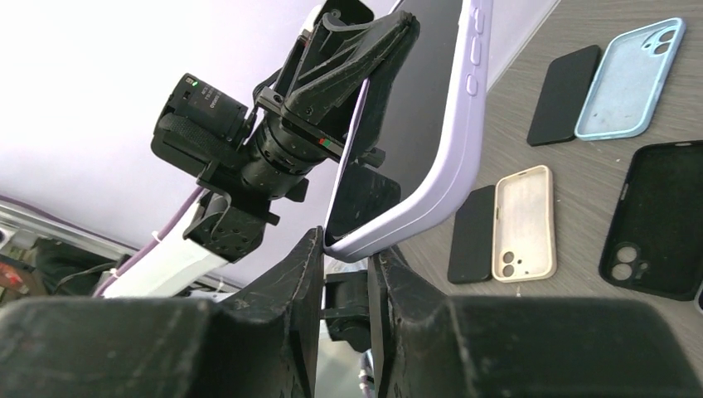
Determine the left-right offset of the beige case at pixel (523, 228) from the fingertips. Right: 21.5 centimetres
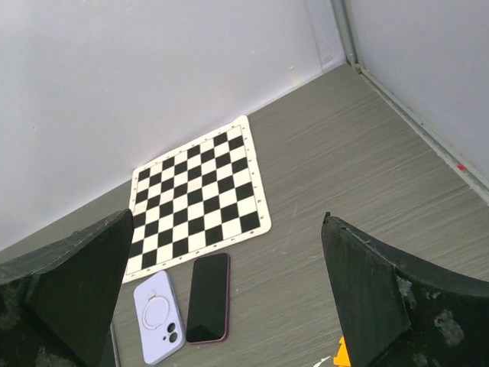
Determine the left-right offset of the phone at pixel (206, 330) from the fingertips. Left: 3.6 centimetres
